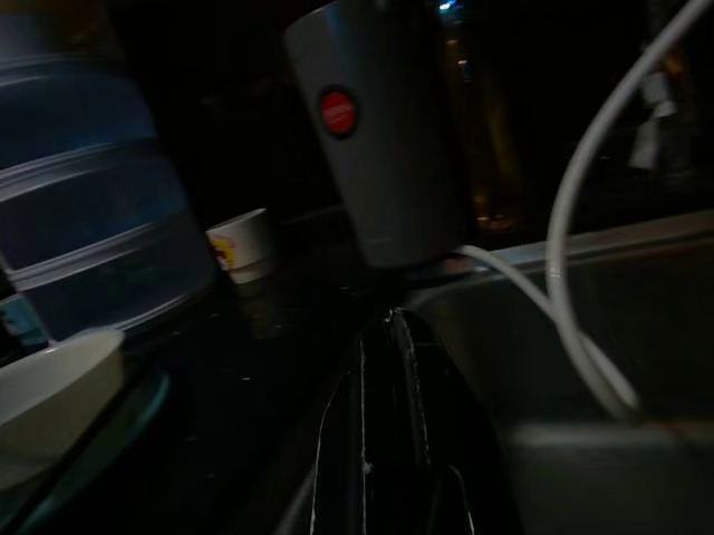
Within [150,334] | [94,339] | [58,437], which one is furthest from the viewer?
[150,334]

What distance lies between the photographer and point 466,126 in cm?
42.3

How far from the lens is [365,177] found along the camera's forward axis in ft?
1.375

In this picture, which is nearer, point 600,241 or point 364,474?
point 364,474

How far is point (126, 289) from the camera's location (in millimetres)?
545

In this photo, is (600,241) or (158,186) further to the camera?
(158,186)

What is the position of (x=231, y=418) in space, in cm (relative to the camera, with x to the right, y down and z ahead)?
(-7.9, 10.0, 28.2)

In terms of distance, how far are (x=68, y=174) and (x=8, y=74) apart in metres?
0.110

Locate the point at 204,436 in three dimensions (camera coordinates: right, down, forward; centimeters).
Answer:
(-9.2, 10.6, 27.1)

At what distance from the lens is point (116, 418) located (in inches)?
11.30

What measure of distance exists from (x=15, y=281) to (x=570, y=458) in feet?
2.100

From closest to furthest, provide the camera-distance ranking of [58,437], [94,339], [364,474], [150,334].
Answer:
[364,474], [58,437], [94,339], [150,334]

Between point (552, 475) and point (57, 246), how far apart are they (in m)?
0.584

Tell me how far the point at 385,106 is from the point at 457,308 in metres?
0.198

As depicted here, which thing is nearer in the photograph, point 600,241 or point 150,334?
point 600,241

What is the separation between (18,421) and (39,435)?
0.053ft

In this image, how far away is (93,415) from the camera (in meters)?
0.282

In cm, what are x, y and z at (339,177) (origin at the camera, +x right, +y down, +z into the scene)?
(-1.7, -8.2, 44.2)

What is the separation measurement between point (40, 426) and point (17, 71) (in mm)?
406

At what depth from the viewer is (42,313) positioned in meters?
0.546

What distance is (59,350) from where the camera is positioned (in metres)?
0.373

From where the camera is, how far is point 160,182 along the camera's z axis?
0.596 meters

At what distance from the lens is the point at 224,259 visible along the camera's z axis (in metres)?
0.594
